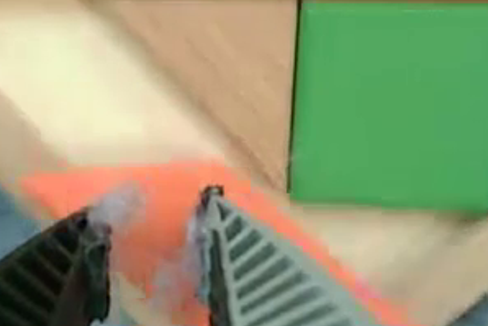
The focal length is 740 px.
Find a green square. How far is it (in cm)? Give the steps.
Position in the image: (402, 81)
Endpoints: (397, 207), (409, 1)
Span in pixels = sqrt((409 - 397)^2 + (207 - 1)^2) = 206 px
Real span: about 3.5 cm
Depth = focal length * real span / span in pixels = 740 * 3.5 / 206 = 12.6 cm
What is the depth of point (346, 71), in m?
0.122
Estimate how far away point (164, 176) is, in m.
0.133
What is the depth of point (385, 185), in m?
0.127
